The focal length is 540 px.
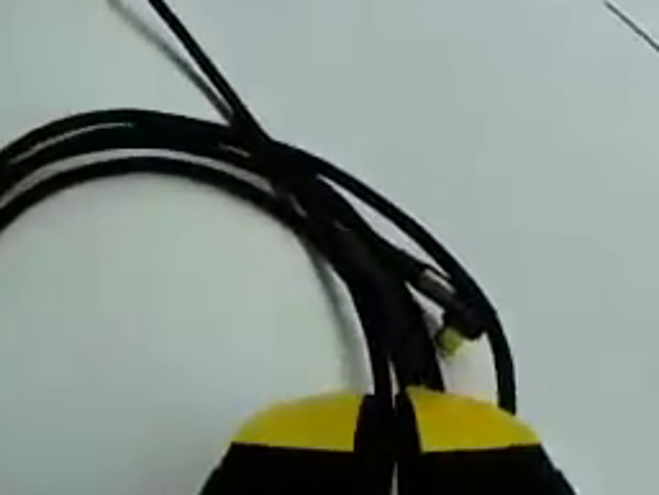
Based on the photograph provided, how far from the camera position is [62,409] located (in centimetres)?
11.5

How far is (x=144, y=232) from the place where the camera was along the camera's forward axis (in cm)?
14.8

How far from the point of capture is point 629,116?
266mm

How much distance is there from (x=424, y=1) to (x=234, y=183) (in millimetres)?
171

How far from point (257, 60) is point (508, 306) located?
0.13 meters

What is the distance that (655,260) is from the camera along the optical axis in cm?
20.3

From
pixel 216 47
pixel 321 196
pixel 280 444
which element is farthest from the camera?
pixel 216 47

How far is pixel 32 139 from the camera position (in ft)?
0.47

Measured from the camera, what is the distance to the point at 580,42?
301 millimetres

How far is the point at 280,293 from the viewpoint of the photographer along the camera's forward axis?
0.494 ft

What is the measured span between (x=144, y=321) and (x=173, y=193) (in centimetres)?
4.2

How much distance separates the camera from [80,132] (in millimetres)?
153

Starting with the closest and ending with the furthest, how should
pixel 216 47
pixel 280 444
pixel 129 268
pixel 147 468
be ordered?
pixel 280 444 < pixel 147 468 < pixel 129 268 < pixel 216 47

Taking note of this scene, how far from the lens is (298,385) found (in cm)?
13.7

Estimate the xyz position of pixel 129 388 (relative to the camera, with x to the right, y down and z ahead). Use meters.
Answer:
(-0.049, 0.036, 0.124)

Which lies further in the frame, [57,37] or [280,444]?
[57,37]

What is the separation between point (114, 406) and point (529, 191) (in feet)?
0.55

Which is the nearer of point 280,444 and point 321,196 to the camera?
point 280,444

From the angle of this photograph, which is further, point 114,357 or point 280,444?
point 114,357

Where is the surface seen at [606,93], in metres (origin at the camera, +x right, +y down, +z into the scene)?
(0.158, -0.084, 0.271)

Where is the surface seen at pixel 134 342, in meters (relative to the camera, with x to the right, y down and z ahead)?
(-0.049, 0.025, 0.130)

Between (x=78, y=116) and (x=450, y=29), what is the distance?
7.47 inches

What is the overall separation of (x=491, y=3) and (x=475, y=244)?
188mm
